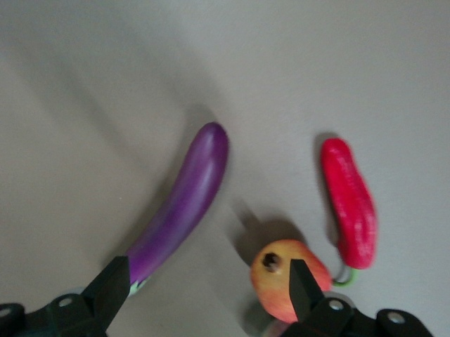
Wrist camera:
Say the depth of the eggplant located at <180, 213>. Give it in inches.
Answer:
10.0 inches
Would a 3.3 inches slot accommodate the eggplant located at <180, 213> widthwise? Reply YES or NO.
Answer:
YES
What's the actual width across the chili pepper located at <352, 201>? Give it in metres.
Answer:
0.035 metres
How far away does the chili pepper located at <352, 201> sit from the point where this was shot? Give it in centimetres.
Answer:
24.7 centimetres
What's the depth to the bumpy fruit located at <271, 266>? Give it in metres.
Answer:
0.251 metres
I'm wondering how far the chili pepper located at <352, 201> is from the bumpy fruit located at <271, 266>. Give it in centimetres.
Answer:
9.5 centimetres
